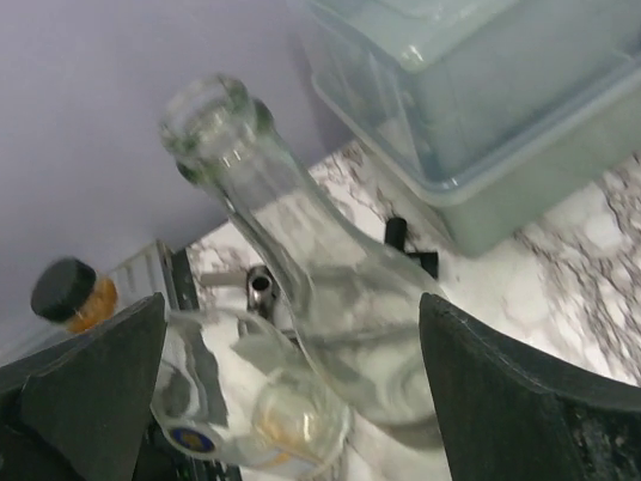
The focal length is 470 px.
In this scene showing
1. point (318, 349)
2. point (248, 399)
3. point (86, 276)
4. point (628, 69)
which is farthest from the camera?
point (628, 69)

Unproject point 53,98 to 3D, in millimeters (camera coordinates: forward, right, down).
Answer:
(429, -250, -132)

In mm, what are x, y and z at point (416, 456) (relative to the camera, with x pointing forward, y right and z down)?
(337, 69, 156)

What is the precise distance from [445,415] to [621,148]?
348 mm

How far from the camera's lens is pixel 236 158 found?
0.435 feet

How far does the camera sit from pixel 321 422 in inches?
13.33

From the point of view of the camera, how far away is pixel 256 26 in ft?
1.496

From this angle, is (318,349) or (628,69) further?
(628,69)

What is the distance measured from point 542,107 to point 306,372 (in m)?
0.235

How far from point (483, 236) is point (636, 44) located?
0.515 feet

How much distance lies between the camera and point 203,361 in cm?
25.9

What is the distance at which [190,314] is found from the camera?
0.273 metres

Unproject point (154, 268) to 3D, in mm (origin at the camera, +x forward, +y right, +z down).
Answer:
(567, -202, 34)

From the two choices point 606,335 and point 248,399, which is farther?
point 606,335

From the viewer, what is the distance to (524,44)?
0.855ft

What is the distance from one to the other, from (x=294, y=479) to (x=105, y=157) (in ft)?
1.197

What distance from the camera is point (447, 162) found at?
0.302 meters

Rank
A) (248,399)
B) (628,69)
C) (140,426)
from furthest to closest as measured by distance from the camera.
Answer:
(628,69)
(248,399)
(140,426)

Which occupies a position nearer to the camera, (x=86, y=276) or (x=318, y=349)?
(x=86, y=276)

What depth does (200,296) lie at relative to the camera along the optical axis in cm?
51.0

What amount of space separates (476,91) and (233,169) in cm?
19.2

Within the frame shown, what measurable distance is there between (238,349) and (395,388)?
0.314 feet

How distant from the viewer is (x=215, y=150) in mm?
130
